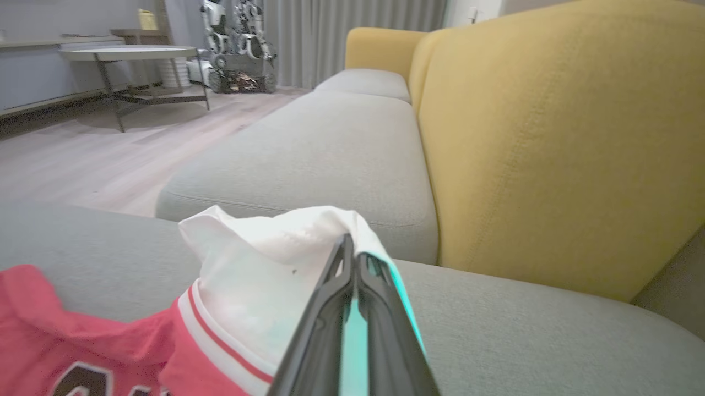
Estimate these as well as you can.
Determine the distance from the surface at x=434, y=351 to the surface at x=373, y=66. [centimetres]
Somewhere around 266.3 centimeters.
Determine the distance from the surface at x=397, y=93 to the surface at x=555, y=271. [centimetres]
Somewhere around 139.3 centimeters.
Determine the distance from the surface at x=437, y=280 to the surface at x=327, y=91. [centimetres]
Somewhere around 123.4 centimeters.
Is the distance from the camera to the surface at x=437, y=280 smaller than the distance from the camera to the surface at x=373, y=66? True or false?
true
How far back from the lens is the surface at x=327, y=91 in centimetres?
Approximately 130.9 centimeters.
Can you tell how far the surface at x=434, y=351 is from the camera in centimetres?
Roughly 23.1 centimeters from the viewpoint.
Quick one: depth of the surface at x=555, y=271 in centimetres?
I'd say 39.0 centimeters.
